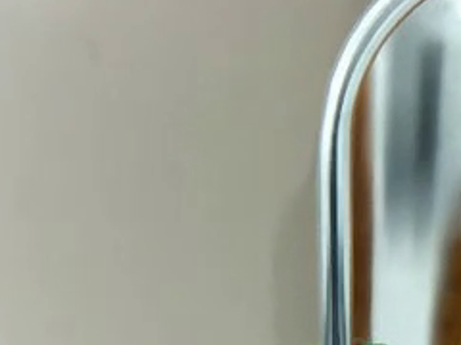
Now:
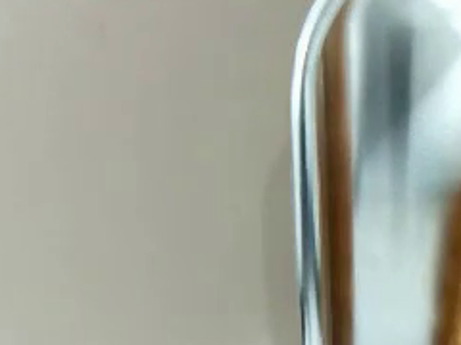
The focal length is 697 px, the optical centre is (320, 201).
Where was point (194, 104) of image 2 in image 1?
[194, 127]
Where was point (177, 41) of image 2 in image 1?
[174, 59]
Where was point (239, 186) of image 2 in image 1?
[244, 214]
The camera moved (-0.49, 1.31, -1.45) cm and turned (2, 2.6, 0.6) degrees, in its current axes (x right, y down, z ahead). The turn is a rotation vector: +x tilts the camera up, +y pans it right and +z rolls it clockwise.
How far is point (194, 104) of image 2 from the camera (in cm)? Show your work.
Match in image 1: (194, 127)
Lens distortion: small
With the camera's turn undone = (194, 127) rotated by (-2, -2.6, -0.6) degrees = (161, 152)
Parallax in y = 152 - 104 = 48 px
Pixels from centre = 152 - 201 = -49 px
Depth = (focal length * move down - pixels from centre * move ahead) / parallax = (697 * 1.31 - (-49) * (-1.45)) / 48 = (913.07 - 71.05) / 48 = 842.02 / 48 = 17.5 cm
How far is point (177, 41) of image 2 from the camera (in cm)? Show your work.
Match in image 1: (174, 59)
Lens distortion: too large to triangulate
Depth by eye: about 16.4 cm
